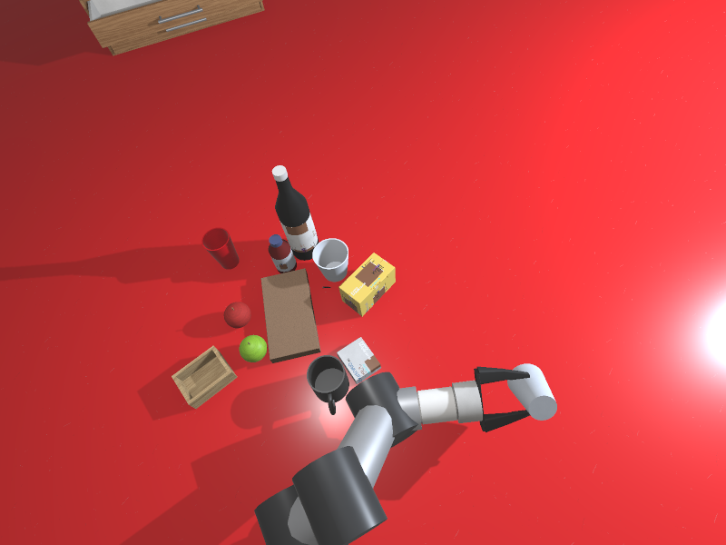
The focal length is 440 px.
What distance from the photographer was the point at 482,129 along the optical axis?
1.368 m

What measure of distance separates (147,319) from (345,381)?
556 millimetres

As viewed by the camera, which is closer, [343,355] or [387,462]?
[387,462]

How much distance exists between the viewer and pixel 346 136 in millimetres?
1400

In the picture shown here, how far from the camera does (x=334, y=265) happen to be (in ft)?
3.802

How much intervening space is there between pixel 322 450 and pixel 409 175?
782mm

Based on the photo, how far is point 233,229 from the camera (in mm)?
1252

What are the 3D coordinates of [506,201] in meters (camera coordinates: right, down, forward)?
(0.397, -0.196, 1.223)

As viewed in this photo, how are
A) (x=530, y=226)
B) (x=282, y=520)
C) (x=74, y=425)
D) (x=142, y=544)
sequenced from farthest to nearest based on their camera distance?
(x=530, y=226) → (x=74, y=425) → (x=142, y=544) → (x=282, y=520)

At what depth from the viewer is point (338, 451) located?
65.9cm

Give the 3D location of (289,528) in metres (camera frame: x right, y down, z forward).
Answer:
(-0.110, 0.386, 0.670)

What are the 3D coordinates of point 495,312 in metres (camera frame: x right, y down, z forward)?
(0.316, 0.097, 1.060)

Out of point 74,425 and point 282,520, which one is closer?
point 282,520

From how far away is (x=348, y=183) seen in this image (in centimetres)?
130.1

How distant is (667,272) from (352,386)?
0.809 m

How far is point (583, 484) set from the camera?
0.865 meters

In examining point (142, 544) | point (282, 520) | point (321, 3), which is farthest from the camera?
point (321, 3)

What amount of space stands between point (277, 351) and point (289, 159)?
2.086 feet

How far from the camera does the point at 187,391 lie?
100.4cm

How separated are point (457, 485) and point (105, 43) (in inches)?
69.80

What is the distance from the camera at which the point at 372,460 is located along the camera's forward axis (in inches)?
27.69

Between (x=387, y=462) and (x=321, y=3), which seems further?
(x=321, y=3)

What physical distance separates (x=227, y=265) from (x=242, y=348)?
25.9cm
